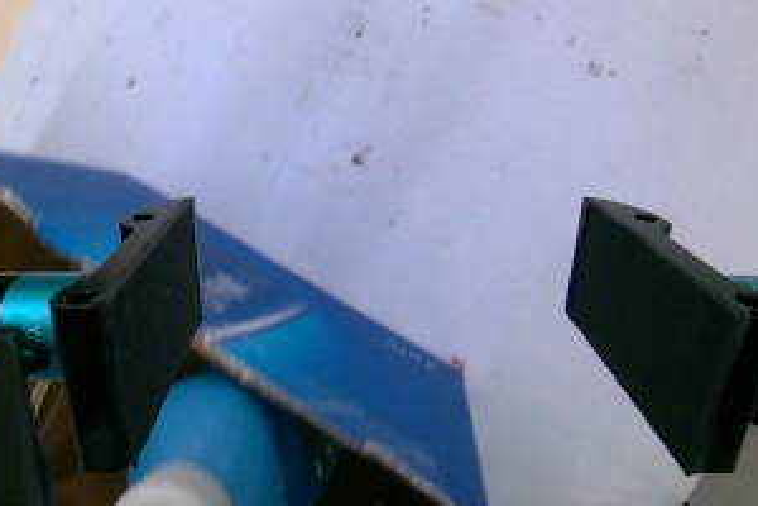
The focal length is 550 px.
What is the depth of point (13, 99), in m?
0.364
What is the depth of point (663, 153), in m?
0.303
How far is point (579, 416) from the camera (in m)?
0.313
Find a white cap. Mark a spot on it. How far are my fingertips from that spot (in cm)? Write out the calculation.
Where the fingertips would meet: at (385, 259), depth ≈ 11.4 cm
White cap: at (180, 497), depth ≈ 14.0 cm
Ahead = object depth - fingertip depth = 14.0 - 11.4 = 2.6 cm
Right of the fingertips ≈ -5.0 cm
Down from the fingertips ≈ 6.3 cm
Distance = sqrt(ahead^2 + right^2 + down^2) = sqrt(2.6^2 + (-5.0)^2 + 6.3^2) = 8.5 cm
